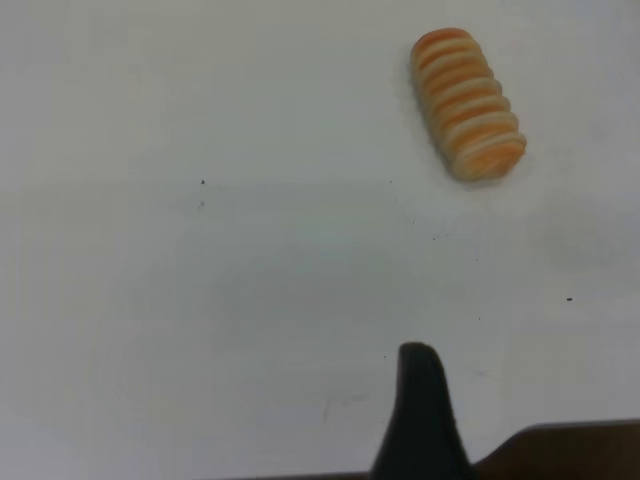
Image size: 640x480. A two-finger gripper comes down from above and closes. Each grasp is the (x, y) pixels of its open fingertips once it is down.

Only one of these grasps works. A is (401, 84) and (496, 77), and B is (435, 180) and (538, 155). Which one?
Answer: A

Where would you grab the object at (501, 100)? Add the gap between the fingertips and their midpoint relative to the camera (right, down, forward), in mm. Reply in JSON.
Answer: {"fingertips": [[417, 136], [517, 113]], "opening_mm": 89, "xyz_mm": [118, -103, 516]}

